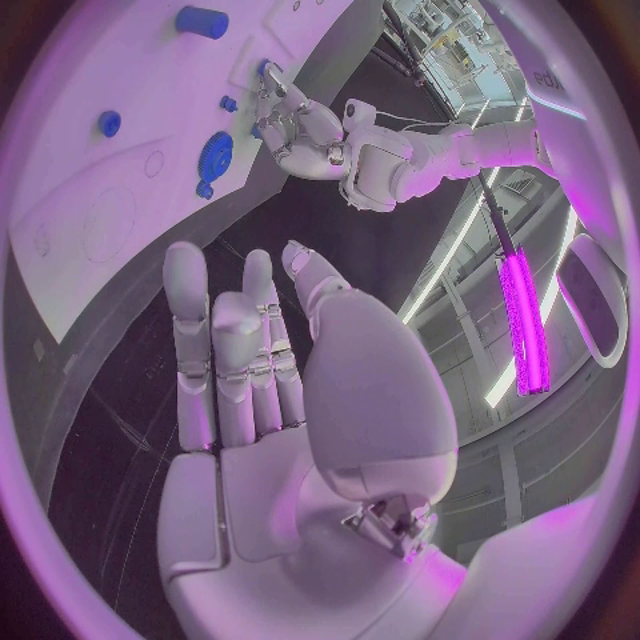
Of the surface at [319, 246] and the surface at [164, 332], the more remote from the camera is the surface at [319, 246].
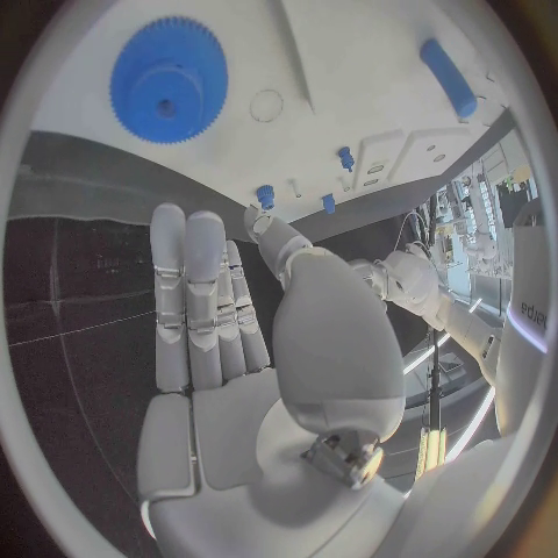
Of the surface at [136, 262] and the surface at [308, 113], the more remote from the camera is the surface at [136, 262].
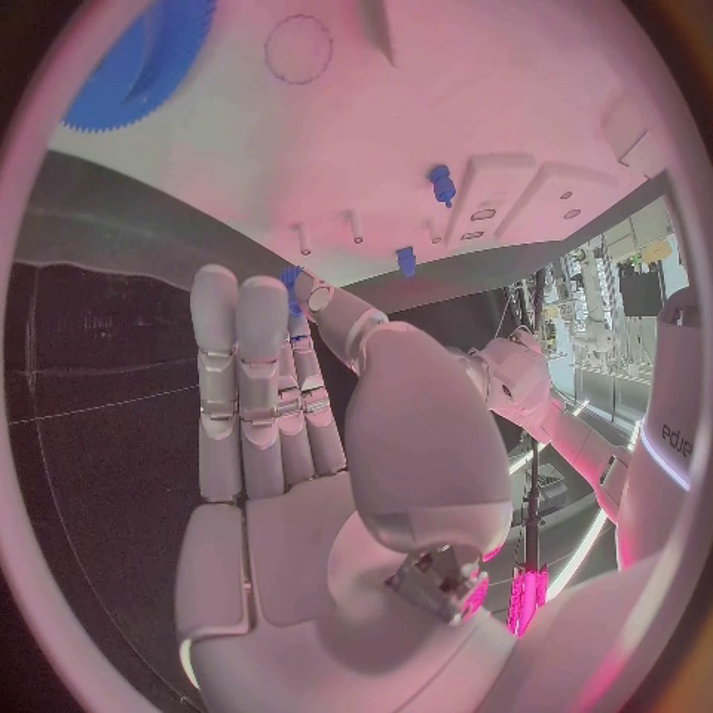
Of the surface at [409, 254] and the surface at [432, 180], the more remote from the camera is the surface at [409, 254].
